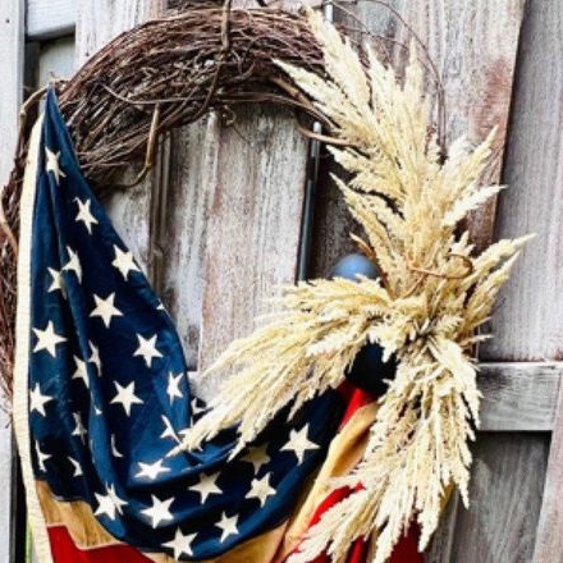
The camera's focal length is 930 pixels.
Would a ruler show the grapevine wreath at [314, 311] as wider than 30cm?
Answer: yes
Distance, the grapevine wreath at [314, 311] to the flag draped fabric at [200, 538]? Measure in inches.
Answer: ~14.0in
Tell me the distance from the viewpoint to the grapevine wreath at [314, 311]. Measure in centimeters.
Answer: ~107.6cm
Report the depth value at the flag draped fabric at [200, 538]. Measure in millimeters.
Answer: ~1237mm
